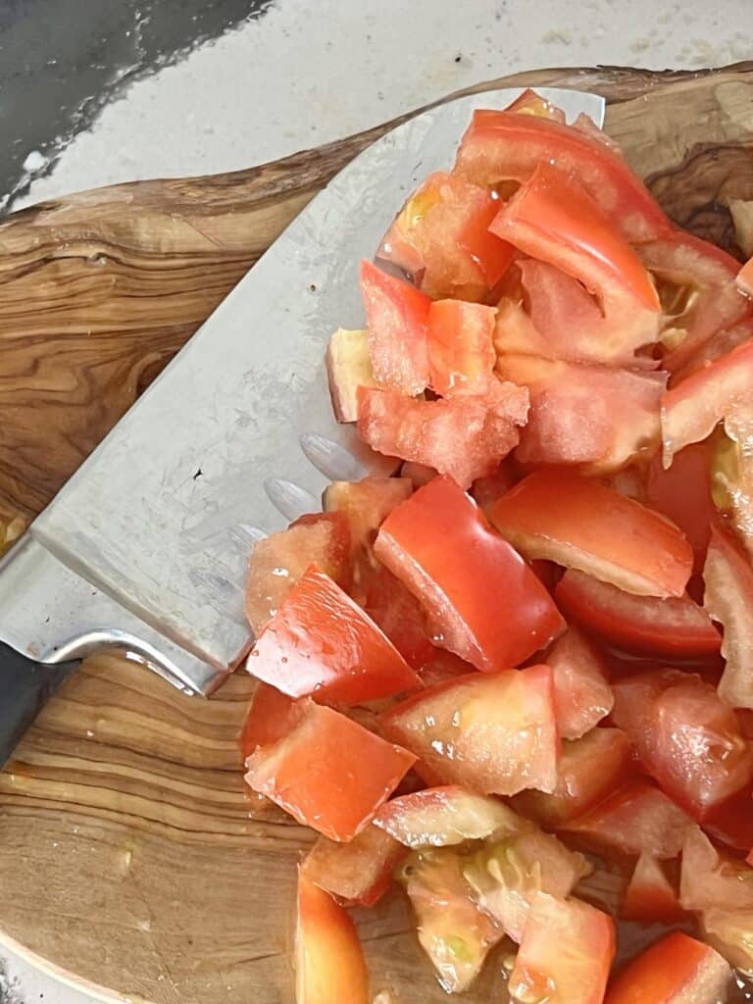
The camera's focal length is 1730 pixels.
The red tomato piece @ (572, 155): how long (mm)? around 47mm
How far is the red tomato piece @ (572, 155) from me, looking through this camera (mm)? around 365mm
